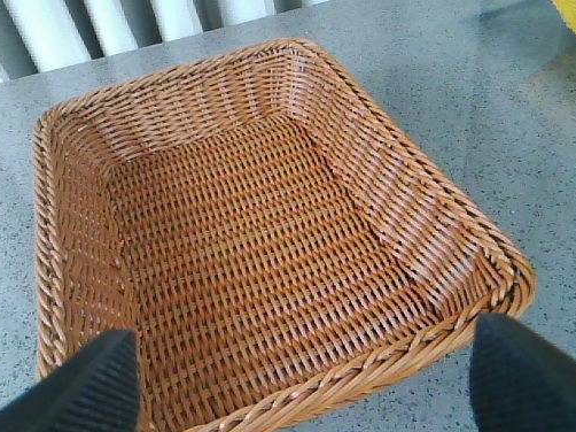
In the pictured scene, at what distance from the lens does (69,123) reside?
0.466 metres

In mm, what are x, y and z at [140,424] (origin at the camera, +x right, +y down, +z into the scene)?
(-76, 107, 297)

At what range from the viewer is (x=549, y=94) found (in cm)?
48.8

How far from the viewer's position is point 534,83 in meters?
0.506

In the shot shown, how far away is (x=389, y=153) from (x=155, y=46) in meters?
0.413

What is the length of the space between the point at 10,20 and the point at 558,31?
600mm

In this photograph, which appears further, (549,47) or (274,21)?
(274,21)

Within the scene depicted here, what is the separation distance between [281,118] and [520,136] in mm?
203

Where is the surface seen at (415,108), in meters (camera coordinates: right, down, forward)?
(0.117, -0.098, 0.509)

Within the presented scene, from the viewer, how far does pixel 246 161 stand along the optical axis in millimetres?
463

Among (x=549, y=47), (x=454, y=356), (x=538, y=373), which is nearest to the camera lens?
(x=538, y=373)

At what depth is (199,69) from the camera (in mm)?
484

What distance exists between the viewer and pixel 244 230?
0.405 metres

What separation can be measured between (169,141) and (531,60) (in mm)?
352

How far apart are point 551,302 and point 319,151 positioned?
21.1 cm

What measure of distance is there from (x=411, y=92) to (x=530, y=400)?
1.562ft

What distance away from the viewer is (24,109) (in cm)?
60.6

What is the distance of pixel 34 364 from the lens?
365 millimetres

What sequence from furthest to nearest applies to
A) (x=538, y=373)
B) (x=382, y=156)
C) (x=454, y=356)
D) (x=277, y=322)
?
(x=382, y=156) → (x=277, y=322) → (x=454, y=356) → (x=538, y=373)

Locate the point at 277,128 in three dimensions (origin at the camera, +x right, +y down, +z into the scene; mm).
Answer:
(-9, -77, 491)

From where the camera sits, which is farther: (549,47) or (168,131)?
(549,47)

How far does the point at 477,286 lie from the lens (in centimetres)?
29.5

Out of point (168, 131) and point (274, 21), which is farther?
point (274, 21)
